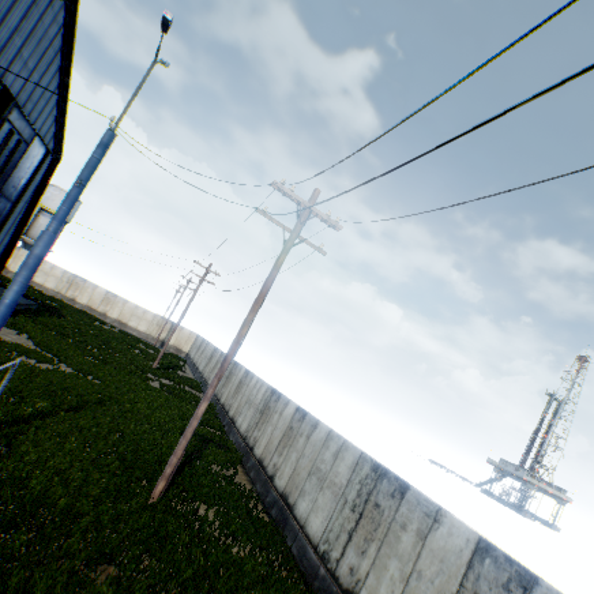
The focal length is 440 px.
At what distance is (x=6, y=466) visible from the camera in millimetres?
10148

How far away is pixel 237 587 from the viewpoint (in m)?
9.33

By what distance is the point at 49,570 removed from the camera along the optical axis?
23.3 ft

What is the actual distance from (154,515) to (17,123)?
2562 cm

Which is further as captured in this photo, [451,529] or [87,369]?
[87,369]

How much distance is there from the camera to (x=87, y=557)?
26.7ft

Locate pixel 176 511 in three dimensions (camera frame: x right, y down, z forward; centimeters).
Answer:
(-313, 574, 1142)

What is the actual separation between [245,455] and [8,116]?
22043 millimetres

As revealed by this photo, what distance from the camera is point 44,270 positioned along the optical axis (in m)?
55.9

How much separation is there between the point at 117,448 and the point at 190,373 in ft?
106

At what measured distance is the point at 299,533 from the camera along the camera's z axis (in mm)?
12404

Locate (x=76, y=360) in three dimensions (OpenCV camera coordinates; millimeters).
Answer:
(-11781, 3667, 25115)

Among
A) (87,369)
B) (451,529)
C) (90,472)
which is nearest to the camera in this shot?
(451,529)

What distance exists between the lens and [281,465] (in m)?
16.0

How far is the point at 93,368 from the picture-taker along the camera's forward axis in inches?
974

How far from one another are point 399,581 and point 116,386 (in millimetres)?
19060

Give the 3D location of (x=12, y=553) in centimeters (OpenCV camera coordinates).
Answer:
(-461, 426, 733)

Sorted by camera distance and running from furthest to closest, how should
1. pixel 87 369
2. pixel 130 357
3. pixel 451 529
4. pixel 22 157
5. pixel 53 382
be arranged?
pixel 130 357
pixel 22 157
pixel 87 369
pixel 53 382
pixel 451 529

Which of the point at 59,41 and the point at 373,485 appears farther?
the point at 59,41

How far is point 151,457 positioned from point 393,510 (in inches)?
333

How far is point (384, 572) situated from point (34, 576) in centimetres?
640

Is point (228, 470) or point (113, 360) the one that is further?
point (113, 360)

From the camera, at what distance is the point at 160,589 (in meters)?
7.72
